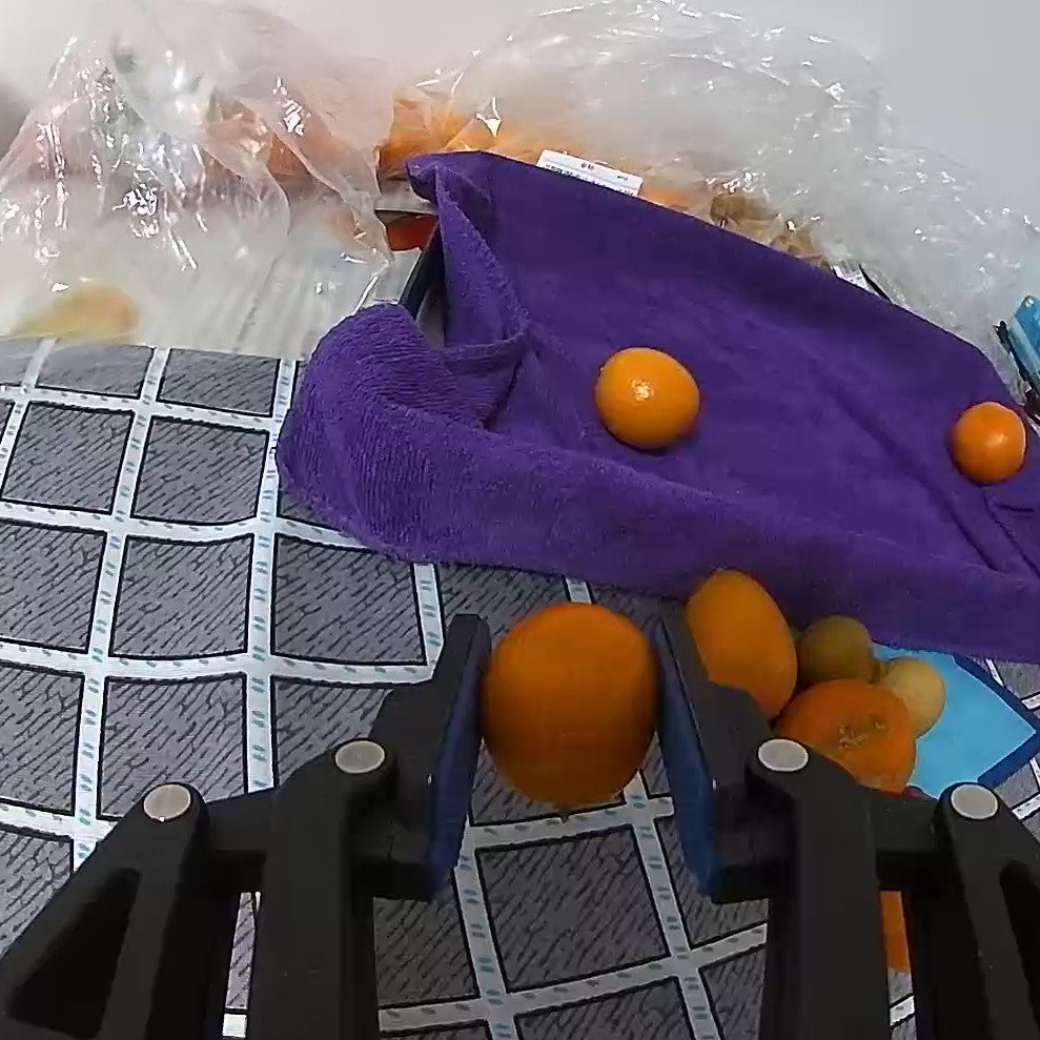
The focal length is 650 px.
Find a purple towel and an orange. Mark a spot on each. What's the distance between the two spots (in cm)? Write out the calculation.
Purple towel: at (815, 476), depth ~ 24.7 cm
Orange: at (569, 695), depth ~ 9.9 cm
Gap across the image ~ 10.4 cm
Depth gap = 24.7 - 9.9 = 14.8 cm
Distance = sqrt(gap across the image**2 + depth gap**2) = sqrt(10.4**2 + 14.8**2) = 18.1 cm
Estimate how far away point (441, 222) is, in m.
0.219
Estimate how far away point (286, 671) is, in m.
0.135
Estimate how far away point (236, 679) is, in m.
0.128
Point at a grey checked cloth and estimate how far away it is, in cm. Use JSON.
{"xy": [38, 595], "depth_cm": 11.9}
